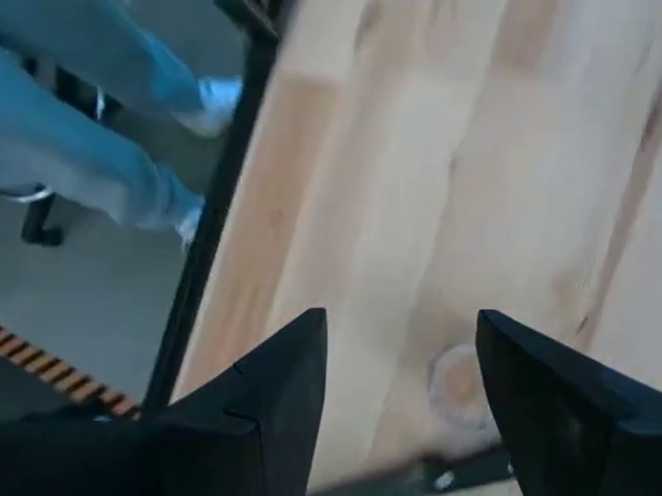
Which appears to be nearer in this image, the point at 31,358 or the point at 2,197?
the point at 31,358

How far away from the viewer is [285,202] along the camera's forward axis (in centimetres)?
29.8

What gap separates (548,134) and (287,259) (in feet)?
0.56

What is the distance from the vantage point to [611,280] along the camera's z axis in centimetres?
22.4

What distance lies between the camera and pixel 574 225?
0.23 m

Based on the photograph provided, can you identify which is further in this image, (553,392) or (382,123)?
(382,123)

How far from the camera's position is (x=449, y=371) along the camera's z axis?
24.9 centimetres

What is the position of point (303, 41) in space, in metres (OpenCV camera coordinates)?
(-0.018, -0.140, 0.306)

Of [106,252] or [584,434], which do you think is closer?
[584,434]

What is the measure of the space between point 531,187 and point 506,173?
0.02 m

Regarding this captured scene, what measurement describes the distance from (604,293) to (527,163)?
8.0 centimetres

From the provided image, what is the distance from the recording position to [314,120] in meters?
0.30

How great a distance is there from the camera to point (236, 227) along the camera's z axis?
12.20 inches

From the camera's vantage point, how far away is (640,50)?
229mm

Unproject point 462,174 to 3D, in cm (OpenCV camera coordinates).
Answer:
(7.6, -4.3, 25.8)

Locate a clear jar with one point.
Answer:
(462, 381)

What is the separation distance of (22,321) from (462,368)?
1.66 m

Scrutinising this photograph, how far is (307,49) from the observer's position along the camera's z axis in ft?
1.00
